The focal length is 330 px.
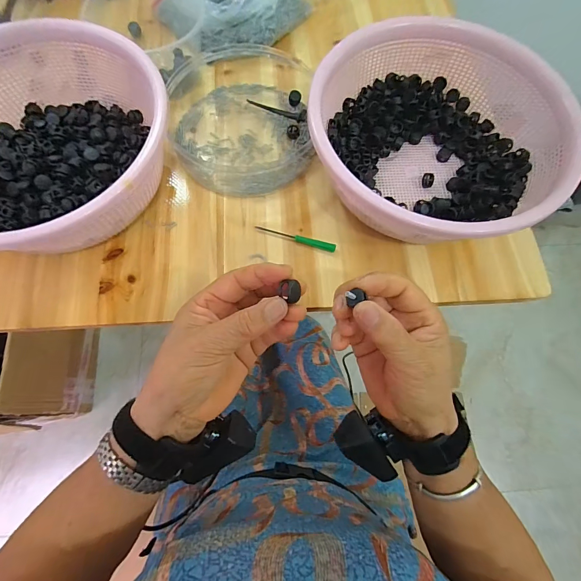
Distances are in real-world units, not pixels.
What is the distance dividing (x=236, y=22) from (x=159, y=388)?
50.9cm

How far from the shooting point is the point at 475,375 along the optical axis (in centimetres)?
113.8

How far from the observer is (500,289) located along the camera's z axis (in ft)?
1.28

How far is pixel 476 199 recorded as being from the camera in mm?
383

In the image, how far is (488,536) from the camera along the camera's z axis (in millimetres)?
263

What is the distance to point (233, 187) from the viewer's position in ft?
1.39

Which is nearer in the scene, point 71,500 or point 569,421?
point 71,500

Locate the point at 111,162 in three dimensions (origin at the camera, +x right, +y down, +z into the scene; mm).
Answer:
(-206, -148, 382)

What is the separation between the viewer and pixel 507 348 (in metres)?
1.17

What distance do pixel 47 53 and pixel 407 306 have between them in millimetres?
594

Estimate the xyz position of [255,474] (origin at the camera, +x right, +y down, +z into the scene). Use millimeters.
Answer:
(-45, 233, 420)

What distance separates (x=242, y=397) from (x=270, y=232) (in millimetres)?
320

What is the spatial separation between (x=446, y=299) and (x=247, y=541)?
307mm

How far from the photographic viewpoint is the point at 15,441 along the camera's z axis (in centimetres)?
105.0

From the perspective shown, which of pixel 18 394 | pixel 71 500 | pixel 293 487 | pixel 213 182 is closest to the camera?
pixel 71 500

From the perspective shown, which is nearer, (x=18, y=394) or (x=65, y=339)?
(x=18, y=394)

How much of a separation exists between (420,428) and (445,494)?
0.07 m

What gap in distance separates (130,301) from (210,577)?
10.77 inches

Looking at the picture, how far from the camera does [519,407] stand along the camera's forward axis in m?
1.14

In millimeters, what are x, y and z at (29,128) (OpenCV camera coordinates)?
(-327, -203, 415)

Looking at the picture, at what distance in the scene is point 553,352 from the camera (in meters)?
1.17

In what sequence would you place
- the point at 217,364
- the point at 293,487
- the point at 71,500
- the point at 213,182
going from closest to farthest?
the point at 217,364 < the point at 71,500 < the point at 293,487 < the point at 213,182

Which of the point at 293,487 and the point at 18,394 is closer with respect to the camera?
the point at 293,487
